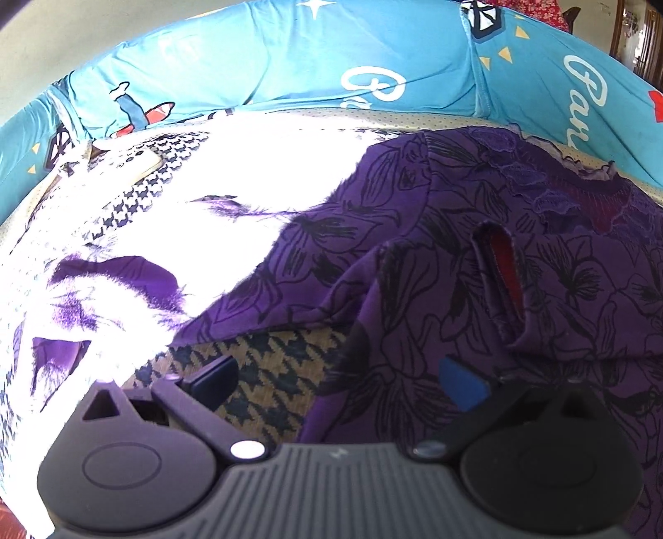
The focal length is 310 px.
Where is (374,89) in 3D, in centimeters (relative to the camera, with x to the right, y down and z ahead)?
(4.3, -23.5, 31.6)

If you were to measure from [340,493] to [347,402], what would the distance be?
99 mm

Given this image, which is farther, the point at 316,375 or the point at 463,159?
the point at 463,159

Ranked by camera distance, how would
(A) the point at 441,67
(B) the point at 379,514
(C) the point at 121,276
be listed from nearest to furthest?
(B) the point at 379,514 < (C) the point at 121,276 < (A) the point at 441,67

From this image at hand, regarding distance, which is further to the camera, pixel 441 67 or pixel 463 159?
pixel 441 67

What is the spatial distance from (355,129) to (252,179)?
0.450 feet

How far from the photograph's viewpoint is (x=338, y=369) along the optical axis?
0.491ft

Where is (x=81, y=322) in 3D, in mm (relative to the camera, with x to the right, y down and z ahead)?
(-171, 24, 152)

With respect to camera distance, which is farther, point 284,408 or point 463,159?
point 463,159

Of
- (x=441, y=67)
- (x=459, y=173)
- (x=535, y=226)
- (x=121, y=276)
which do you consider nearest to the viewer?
(x=121, y=276)

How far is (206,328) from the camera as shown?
178mm

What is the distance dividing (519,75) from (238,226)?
0.365 meters

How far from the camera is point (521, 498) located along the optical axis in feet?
0.125

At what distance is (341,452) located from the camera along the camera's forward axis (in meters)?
0.058

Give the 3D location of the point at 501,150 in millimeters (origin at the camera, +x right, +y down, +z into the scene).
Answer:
(165, -136, 259)

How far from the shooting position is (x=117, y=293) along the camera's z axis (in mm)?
168

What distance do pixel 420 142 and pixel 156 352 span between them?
0.274 meters

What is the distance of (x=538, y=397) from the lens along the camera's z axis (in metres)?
0.074

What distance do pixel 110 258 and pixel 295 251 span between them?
15.0cm

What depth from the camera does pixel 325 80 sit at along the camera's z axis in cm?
32.0

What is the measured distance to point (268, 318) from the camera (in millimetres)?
177

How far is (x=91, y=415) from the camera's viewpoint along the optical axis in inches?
2.39

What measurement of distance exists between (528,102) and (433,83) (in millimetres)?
126
